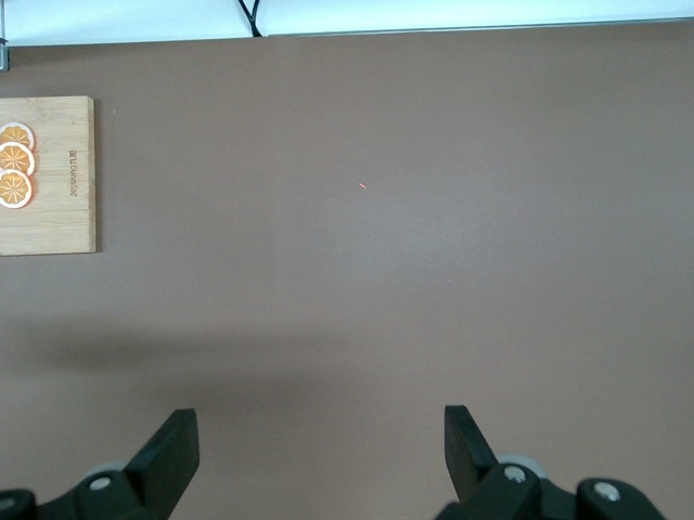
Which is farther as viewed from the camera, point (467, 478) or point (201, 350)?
point (201, 350)

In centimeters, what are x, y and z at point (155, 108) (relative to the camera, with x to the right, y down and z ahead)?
(-30.1, -23.7, 64.6)

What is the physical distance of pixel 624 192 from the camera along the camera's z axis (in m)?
0.640

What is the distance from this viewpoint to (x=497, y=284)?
2.088 ft

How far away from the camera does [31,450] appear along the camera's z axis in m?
0.629

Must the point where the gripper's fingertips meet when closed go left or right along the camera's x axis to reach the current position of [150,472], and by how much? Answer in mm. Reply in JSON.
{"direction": "left", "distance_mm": 44}

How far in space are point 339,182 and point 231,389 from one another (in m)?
0.354

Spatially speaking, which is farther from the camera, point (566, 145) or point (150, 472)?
point (566, 145)

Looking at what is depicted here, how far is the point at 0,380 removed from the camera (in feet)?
2.075

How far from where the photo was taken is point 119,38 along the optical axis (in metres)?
0.649

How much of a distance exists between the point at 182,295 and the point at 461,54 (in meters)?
0.567

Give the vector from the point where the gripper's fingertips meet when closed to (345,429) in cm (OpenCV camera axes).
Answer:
(0.4, 19.3, 46.6)

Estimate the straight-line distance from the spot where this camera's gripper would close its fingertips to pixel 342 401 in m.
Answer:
0.491

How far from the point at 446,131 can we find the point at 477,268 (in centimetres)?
21.5

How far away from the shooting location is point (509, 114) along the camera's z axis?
25.37 inches

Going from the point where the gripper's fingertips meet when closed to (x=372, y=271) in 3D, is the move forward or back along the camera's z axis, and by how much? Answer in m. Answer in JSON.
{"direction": "forward", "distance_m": 0.474}

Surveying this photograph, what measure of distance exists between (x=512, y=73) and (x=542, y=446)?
1.886 ft

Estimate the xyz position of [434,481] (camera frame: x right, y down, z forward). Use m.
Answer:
(0.127, 0.331, 0.627)

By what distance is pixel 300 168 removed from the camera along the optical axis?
0.642 m

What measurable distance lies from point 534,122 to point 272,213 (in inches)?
16.78

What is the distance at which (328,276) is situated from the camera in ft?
2.091

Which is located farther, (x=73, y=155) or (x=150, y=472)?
(x=73, y=155)

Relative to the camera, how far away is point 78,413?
631 mm

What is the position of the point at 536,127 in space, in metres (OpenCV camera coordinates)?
(0.288, -0.208, 0.644)

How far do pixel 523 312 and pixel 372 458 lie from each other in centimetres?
31.7
